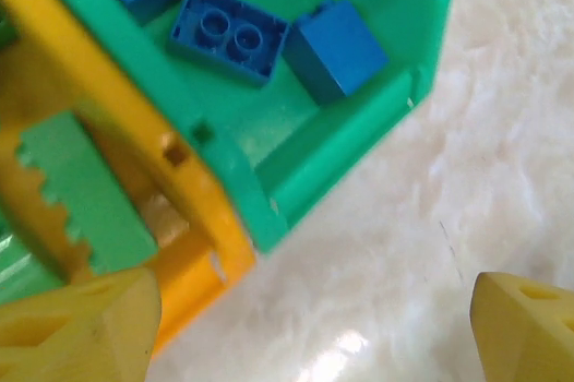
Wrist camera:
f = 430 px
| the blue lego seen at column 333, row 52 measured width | 43 millimeters |
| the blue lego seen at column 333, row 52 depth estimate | 200 millimeters |
